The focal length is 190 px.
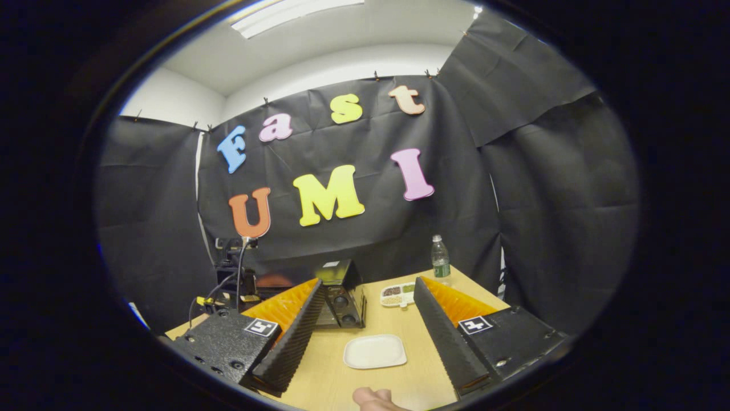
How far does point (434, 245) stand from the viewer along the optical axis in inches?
22.67

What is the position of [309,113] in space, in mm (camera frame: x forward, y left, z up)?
(984, 365, 702)

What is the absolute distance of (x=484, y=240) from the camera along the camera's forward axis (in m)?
0.849

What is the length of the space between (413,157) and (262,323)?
3.252ft

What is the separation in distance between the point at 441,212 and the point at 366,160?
19.91 inches

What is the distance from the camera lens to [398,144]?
0.950 metres

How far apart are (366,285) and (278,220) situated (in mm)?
608

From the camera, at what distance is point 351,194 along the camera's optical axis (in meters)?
0.943

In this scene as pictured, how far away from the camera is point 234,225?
36.11 inches

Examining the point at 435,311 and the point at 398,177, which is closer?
the point at 435,311

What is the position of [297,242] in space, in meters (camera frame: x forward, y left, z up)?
(0.921, 0.370, -0.202)

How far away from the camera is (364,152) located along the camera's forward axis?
966 millimetres

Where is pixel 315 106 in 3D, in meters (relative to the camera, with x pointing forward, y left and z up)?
(0.985, 0.330, 0.763)

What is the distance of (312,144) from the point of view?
38.33 inches

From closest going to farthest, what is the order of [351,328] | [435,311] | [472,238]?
[435,311] < [351,328] < [472,238]

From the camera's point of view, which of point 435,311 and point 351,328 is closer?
point 435,311

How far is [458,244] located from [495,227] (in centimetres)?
25.6

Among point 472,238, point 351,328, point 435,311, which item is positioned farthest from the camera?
point 472,238

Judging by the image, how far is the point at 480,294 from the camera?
430 millimetres

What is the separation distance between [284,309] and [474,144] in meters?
1.193

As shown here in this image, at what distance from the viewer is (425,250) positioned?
2.907 ft

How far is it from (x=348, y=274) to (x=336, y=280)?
72 mm
